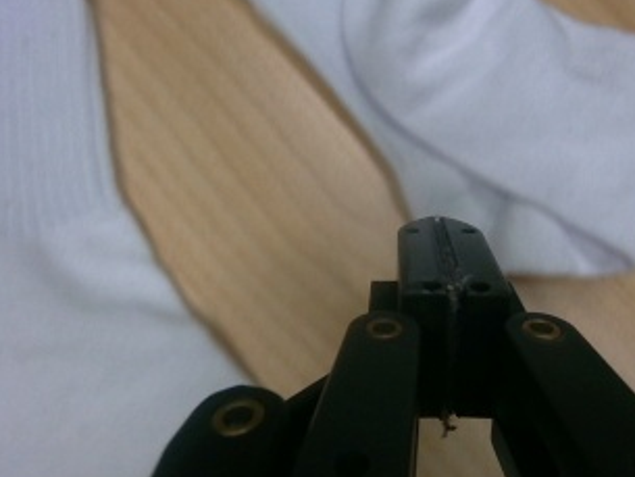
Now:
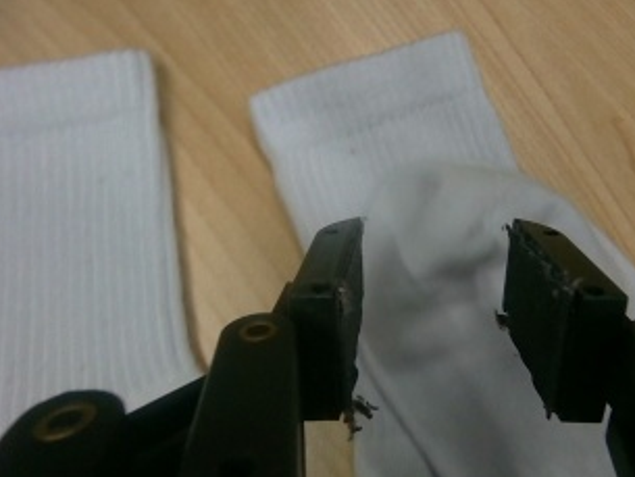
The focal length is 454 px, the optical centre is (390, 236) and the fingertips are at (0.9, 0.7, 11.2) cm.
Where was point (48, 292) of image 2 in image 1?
out of view
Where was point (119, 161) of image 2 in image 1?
[44, 24]
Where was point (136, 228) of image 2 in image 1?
[62, 83]
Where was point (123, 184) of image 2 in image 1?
[49, 44]
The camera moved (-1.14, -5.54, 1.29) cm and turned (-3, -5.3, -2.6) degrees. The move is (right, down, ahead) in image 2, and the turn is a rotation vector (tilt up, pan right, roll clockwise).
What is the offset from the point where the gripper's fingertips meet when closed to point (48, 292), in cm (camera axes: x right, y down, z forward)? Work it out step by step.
Match in image 1: out of view, so can't triangulate
Depth by eye ≈ 12.4 cm
Right of the camera = (x − centre x) × depth ÷ focal length = (48 − 390) × 12.4 ÷ 454 = -9.3 cm
Down from the camera = (y − centre y) × depth ÷ focal length = (292 − 236) × 12.4 ÷ 454 = 1.5 cm
From the fingertips = (right, down, depth) − fingertips = (-9.3, 1.5, 12.4) − (0.9, 0.7, 11.2) = (-10.2, 0.8, 1.2) cm
Between the fingers? no
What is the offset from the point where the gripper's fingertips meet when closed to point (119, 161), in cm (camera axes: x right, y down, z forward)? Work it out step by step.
Match in image 1: (44, 24)
Lens distortion: small
Without the rotation = (44, 24) rotated by (3, 5.3, 2.6) degrees = (108, -5)
Disparity in y = -5 − 161 = -166 px
Pixels from centre = -5 − 236 = -241 px
Depth = (focal length × move down − pixels from centre × move ahead) ÷ disparity = (454 × (-5.54) − (-241) × 1.29) ÷ (-166) = (-2515.16 − (-310.89)) ÷ (-166) = -2204.27 ÷ (-166) = 13.3 cm
Right of the camera = (x − centre x) × depth ÷ focal length = (119 − 390) × 13.3 ÷ 454 = -7.9 cm
Down from the camera = (y − centre y) × depth ÷ focal length = (161 − 236) × 13.3 ÷ 454 = -2.2 cm
From the fingertips = (right, down, depth) − fingertips = (-7.9, -2.2, 13.3) − (0.9, 0.7, 11.2) = (-8.8, -2.9, 2.1) cm
Between the fingers? no
